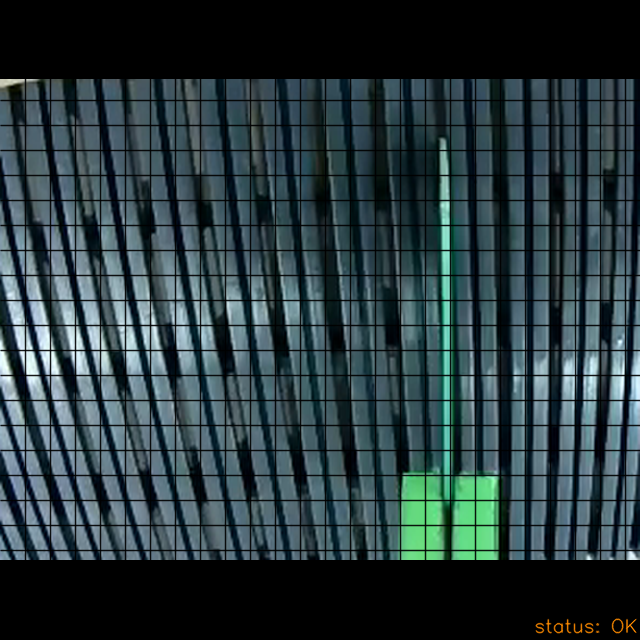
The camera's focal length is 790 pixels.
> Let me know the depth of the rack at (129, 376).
223 mm
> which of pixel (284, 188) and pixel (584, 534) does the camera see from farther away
pixel (584, 534)
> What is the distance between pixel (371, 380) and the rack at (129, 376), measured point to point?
71 mm
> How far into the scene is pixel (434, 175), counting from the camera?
203 mm
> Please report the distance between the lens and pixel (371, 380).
227 mm
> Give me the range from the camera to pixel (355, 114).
196 mm
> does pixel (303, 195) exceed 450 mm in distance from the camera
no
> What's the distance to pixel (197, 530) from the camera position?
243 mm
